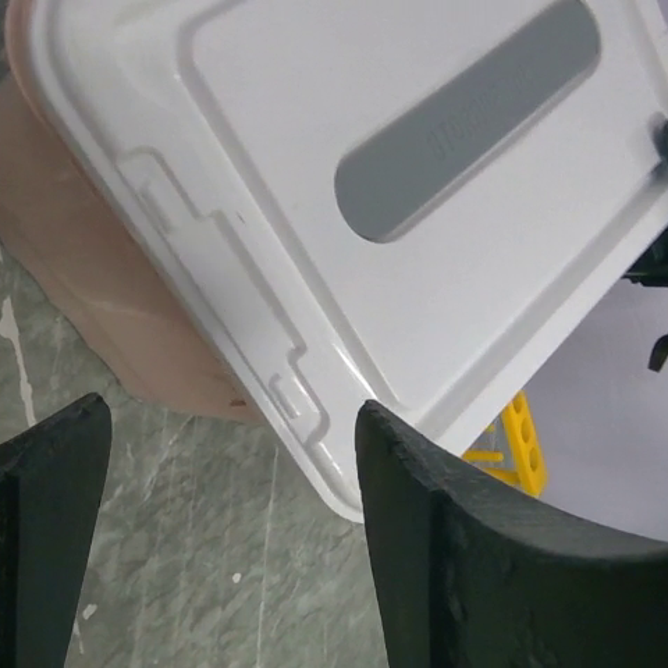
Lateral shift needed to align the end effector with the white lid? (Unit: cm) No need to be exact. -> That's 8 centimetres right.
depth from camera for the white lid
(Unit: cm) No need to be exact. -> That's 22 centimetres.
